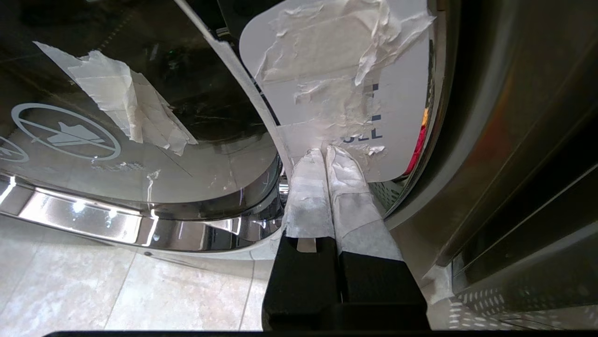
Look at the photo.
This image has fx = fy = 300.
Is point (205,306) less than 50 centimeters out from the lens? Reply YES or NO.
NO

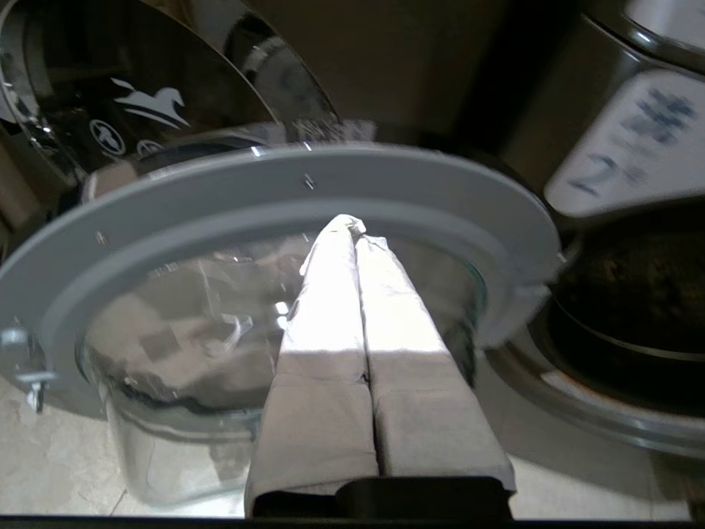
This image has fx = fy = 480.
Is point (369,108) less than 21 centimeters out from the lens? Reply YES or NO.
NO

